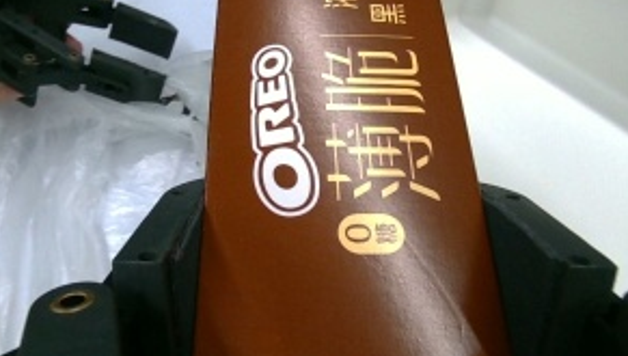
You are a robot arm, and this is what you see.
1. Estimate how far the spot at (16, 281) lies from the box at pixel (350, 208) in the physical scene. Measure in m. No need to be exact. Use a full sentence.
From the box at pixel (350, 208) to the spot at (16, 281) it is 0.22 m.
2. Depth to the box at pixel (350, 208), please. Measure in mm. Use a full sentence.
The distance from the camera to the box at pixel (350, 208) is 90 mm.
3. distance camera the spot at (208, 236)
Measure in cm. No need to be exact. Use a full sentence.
Looking through the camera, the spot at (208, 236) is about 9 cm away.
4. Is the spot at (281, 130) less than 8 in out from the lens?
yes
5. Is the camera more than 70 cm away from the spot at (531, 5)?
no
